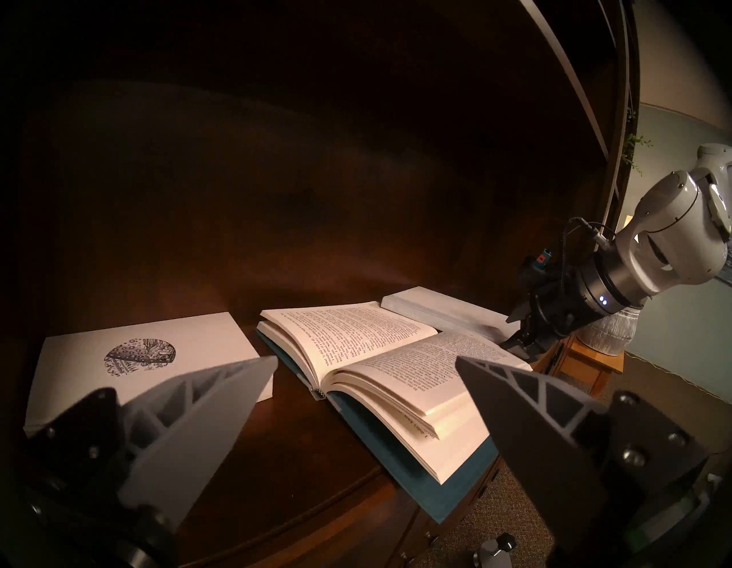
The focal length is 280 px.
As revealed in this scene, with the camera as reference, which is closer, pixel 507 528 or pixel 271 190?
pixel 271 190

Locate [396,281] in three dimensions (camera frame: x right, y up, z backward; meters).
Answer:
(0.070, 0.008, -0.611)

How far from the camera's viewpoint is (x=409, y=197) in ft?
1.774

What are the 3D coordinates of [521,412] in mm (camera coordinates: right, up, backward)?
(44, -36, -74)

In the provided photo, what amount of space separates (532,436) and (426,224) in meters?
0.571

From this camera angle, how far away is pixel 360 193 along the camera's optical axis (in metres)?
0.463

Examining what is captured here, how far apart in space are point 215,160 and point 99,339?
0.813ft

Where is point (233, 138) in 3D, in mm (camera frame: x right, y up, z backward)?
(-159, 177, -312)

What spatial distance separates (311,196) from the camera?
1.341 ft

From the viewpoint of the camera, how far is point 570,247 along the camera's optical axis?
56.9 cm

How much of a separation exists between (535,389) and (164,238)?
376mm

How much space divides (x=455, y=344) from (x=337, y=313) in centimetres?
16.8

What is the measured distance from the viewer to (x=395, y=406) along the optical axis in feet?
0.763

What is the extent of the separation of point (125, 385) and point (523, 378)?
30.9cm

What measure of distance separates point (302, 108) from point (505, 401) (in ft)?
1.321

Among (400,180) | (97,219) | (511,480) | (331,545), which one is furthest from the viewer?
(511,480)

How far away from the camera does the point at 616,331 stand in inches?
44.99

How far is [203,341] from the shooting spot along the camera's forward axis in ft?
1.011

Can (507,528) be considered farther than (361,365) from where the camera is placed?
Yes

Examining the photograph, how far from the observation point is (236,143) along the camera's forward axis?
317mm

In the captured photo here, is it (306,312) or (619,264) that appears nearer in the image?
(619,264)

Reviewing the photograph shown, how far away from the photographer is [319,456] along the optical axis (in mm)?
232

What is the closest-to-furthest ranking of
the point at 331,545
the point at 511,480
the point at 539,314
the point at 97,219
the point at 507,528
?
the point at 331,545, the point at 97,219, the point at 539,314, the point at 507,528, the point at 511,480
